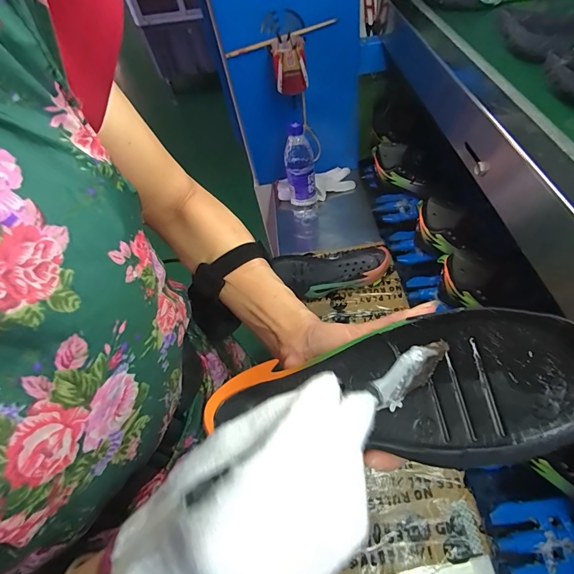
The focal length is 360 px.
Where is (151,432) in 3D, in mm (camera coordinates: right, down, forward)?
(-97, 105, 271)

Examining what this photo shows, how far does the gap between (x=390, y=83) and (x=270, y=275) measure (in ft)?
2.465

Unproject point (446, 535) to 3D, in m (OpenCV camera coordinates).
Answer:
(0.212, 0.328, 0.473)

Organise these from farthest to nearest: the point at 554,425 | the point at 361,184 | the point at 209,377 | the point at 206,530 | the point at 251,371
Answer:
1. the point at 361,184
2. the point at 209,377
3. the point at 251,371
4. the point at 554,425
5. the point at 206,530

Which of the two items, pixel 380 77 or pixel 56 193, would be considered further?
pixel 380 77

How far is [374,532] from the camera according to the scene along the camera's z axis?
489 millimetres

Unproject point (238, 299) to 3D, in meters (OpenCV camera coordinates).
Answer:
(-0.046, 0.011, 0.355)

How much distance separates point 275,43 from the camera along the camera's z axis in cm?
70.8

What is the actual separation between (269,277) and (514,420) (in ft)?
0.756

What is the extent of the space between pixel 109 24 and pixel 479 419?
1.081 ft

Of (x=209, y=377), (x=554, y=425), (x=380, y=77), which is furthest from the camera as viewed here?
(x=380, y=77)

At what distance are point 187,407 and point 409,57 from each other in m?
0.633

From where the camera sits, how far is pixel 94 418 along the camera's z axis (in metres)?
0.210

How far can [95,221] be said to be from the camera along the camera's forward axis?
0.668ft

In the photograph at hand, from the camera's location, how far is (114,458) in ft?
0.795

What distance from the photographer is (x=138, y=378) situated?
9.36 inches

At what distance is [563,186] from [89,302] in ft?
1.219

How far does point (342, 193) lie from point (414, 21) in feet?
1.334

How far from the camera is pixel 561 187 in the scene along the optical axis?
0.299 m

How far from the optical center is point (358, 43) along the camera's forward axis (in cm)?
74.5

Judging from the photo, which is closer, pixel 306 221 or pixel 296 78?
pixel 296 78

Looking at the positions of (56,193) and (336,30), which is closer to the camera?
(56,193)

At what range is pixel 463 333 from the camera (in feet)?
0.745
